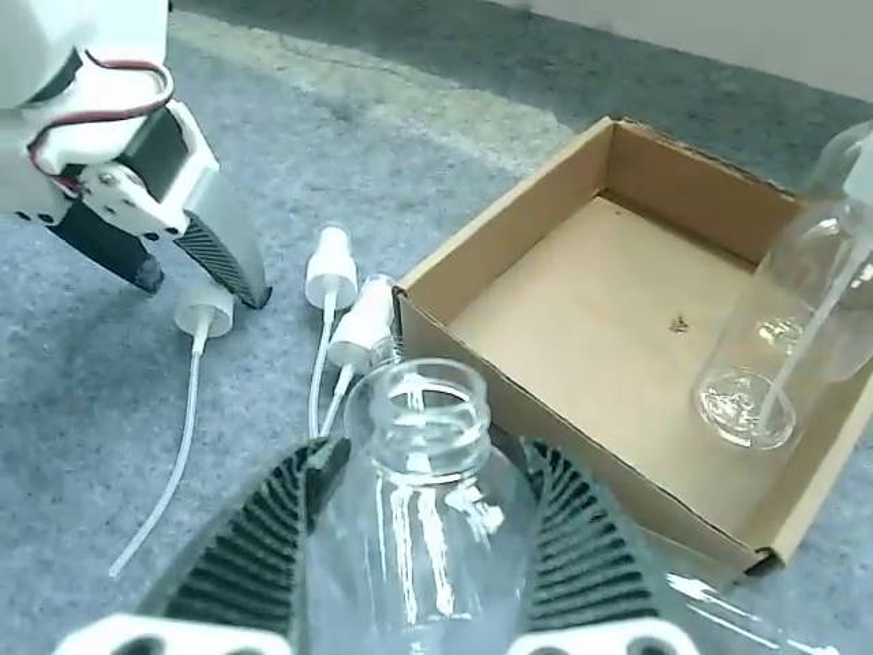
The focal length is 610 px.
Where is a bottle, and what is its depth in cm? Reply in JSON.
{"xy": [419, 549], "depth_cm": 9.9}
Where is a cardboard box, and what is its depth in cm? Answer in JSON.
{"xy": [568, 289], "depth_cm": 28.3}
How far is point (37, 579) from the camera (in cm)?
20.8
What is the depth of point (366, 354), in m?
0.246
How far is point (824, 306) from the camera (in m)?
0.186
